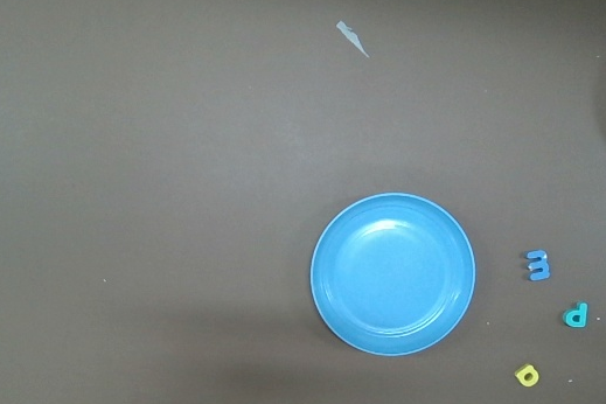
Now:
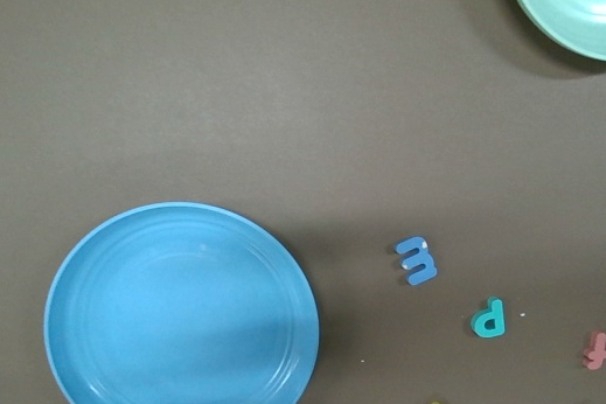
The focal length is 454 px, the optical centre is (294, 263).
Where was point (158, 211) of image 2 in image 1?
[396, 198]
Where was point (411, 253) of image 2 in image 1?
[535, 260]
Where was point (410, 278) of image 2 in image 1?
[531, 275]
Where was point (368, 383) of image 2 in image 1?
[488, 339]
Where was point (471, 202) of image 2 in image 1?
[579, 237]
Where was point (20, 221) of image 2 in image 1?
[310, 187]
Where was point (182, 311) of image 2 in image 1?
[389, 262]
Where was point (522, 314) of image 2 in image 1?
[598, 318]
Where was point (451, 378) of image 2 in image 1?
[542, 350]
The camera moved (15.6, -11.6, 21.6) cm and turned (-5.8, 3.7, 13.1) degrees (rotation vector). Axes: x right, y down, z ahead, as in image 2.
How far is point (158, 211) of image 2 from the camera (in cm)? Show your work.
In image 1: (396, 198)
Lens distortion: small
Without the rotation = (396, 198) rotated by (5.8, -3.7, -13.1) degrees = (345, 133)
Parallax in x = 345 - 158 = 187 px
Pixels from centre = 345 - 294 = 51 px
Depth = (focal length × move right - pixels from centre × move ahead) / parallax = (454 × 15.6 - 51 × 21.6) / 187 = (7082.4 - 1101.6) / 187 = 5980.8 / 187 = 32.0 cm
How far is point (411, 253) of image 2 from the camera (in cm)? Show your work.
In image 1: (535, 260)
Lens distortion: small
Without the rotation = (535, 260) rotated by (5.8, -3.7, -13.1) degrees = (489, 165)
Parallax in y = 165 - 253 = -88 px
Pixels from centre = 165 - 263 = -98 px
Depth = (focal length × move down - pixels from centre × move ahead) / parallax = (454 × (-11.6) - (-98) × 21.6) / (-88) = (-5266.4 - (-2116.8)) / (-88) = -3149.6 / (-88) = 35.8 cm
